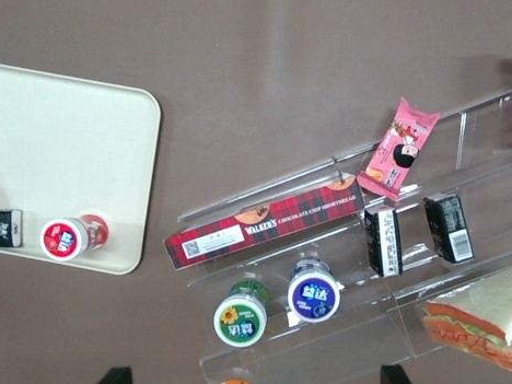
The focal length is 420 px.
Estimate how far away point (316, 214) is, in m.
0.492
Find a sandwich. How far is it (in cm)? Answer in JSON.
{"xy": [499, 317], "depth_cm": 36.8}
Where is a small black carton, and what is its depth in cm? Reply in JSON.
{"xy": [381, 218], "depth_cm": 45.6}
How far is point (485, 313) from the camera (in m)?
0.384
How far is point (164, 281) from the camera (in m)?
0.621
